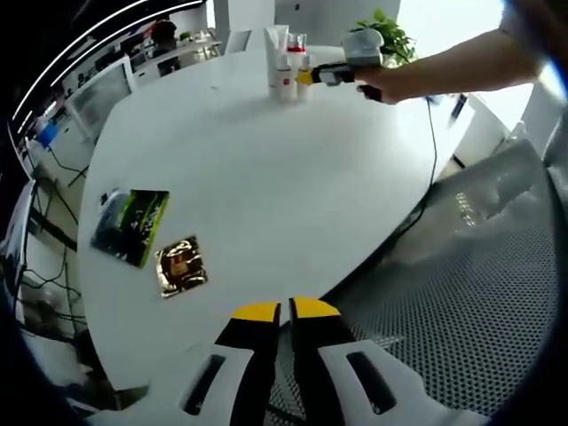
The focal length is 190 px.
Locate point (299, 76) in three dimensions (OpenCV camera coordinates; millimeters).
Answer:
(24, -278, 314)

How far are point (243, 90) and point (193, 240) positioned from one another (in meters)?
0.420

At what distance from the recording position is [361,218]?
225mm

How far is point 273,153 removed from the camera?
0.280 meters

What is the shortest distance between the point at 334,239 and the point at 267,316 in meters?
0.141

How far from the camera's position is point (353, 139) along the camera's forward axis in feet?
1.015

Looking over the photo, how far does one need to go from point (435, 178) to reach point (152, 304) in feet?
1.589

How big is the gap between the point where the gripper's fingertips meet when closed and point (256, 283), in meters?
0.070

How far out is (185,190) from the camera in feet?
0.791

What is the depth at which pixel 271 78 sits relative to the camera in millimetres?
343

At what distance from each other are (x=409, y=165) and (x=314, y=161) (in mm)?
183

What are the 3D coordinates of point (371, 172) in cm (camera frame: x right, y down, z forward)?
(13.0, -6.2, 26.8)

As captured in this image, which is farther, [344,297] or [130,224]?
[130,224]

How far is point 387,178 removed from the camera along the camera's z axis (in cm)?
26.4

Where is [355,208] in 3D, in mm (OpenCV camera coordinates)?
(87, -6, 233)

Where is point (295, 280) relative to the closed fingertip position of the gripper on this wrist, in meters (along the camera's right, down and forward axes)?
(0.010, 0.019, 0.062)

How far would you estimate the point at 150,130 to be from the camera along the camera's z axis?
1.105 feet

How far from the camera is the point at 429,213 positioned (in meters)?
0.230

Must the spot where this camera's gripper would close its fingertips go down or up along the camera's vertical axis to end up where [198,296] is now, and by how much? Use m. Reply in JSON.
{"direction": "down", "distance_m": 0.040}

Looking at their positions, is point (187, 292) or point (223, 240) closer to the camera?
point (187, 292)

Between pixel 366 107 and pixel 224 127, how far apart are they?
1.122 feet

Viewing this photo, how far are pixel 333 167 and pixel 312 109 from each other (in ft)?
0.593

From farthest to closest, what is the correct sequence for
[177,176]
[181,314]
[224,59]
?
[224,59] → [177,176] → [181,314]

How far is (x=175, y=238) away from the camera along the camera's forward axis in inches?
8.03

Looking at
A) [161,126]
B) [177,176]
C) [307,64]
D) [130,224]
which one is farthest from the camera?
[161,126]

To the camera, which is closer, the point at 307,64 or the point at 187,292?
the point at 187,292

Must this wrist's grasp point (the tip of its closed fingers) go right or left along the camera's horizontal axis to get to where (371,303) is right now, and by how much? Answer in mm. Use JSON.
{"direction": "right", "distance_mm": 92}
